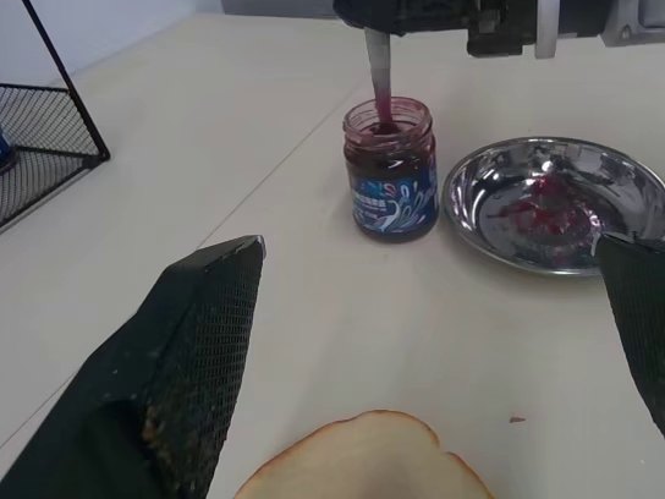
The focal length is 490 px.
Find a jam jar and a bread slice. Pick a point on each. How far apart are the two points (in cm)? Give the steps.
Jam jar: at (389, 157), depth ≈ 28.0 cm
Bread slice: at (379, 455), depth ≈ 20.0 cm
Difference in the image plane ≈ 13.3 cm
Depth difference = 28.0 - 20.0 = 8.0 cm
Straight-line distance = √(difference in the image plane² + depth difference²) = √(13.3² + 8.0²) = 15.5 cm
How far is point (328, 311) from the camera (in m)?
0.28
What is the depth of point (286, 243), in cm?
33.5
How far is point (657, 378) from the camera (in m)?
0.08
